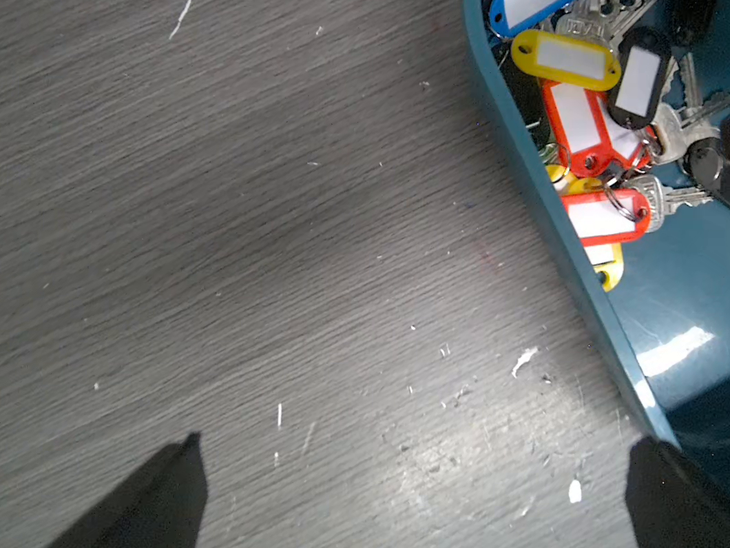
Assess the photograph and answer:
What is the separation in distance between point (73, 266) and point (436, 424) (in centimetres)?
17.5

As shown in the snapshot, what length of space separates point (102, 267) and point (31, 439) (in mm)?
76

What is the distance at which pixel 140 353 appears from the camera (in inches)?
8.63

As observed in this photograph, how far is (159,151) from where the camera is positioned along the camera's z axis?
0.690 ft

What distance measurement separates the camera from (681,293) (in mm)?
204

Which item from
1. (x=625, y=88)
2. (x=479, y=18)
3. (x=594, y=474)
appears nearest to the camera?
(x=479, y=18)

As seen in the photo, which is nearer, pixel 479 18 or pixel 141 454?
pixel 479 18

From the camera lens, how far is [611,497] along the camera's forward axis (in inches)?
8.54

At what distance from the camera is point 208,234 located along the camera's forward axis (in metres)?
0.213

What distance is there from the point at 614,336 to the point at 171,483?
0.420 ft

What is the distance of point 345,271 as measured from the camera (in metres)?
0.212

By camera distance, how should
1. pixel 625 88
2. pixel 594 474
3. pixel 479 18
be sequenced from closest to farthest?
1. pixel 479 18
2. pixel 625 88
3. pixel 594 474

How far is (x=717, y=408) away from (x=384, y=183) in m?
0.179

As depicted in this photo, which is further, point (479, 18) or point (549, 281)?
point (549, 281)

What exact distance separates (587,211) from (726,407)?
0.107m

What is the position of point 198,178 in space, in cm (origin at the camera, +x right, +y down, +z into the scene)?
(-7.4, -4.1, 21.1)

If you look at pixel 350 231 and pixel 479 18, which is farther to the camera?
pixel 350 231

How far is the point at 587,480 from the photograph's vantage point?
0.711ft

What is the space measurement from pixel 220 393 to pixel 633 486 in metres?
0.171

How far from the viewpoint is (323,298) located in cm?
21.3

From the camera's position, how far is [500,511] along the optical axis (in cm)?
22.0

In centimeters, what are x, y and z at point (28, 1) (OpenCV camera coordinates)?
(-15.0, -11.5, 20.6)

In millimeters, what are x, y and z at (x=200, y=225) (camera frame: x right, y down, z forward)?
(-73, -22, 213)
